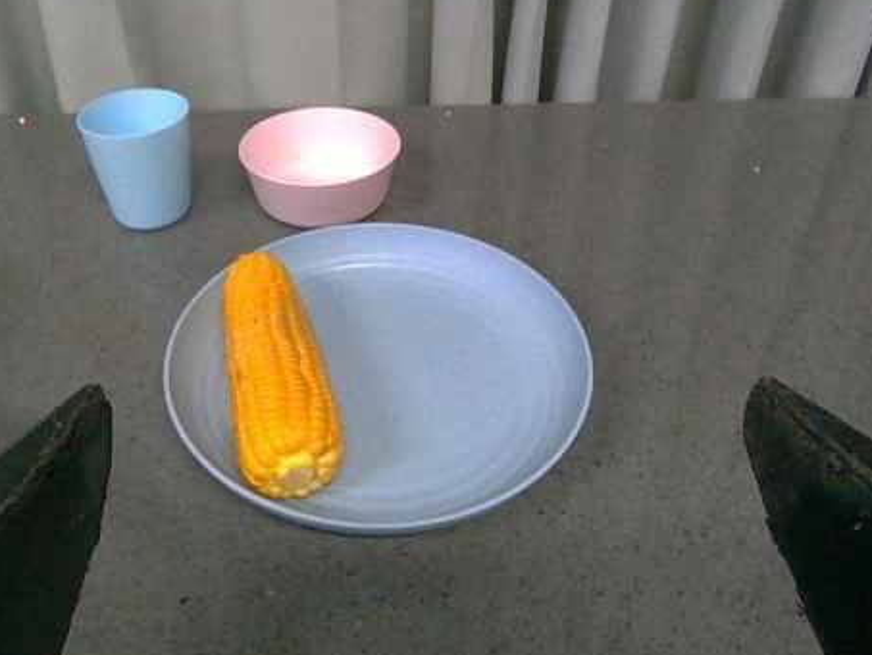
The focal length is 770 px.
> Was the camera aimed too far right to have the corn centred?
yes
> Which side should I shove the corn from, right or left, so it slides out of the frame across the closer side edge?
right
